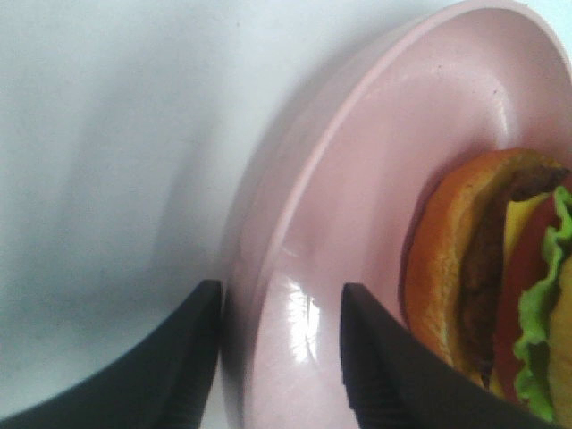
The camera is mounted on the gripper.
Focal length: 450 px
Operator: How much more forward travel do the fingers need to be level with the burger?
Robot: 2.6 cm.
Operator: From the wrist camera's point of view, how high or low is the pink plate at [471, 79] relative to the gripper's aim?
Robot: 5.2 cm up.
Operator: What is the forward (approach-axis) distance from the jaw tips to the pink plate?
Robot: 8.1 cm.
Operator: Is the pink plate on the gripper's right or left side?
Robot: Right.
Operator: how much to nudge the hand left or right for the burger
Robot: 6.7 cm right.
